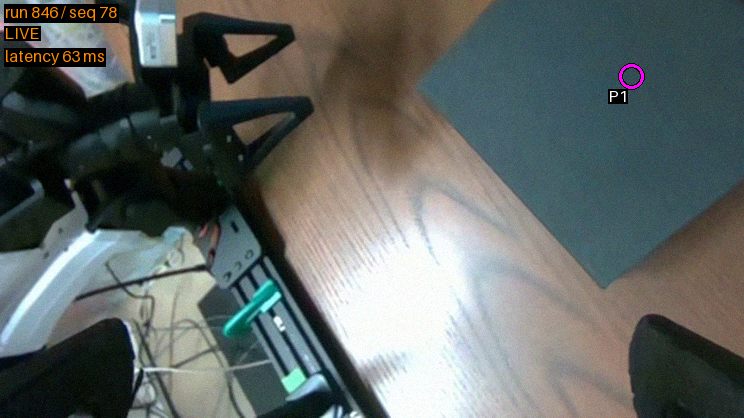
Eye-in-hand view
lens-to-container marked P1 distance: 33.4 centimetres.
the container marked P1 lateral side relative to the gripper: Right.
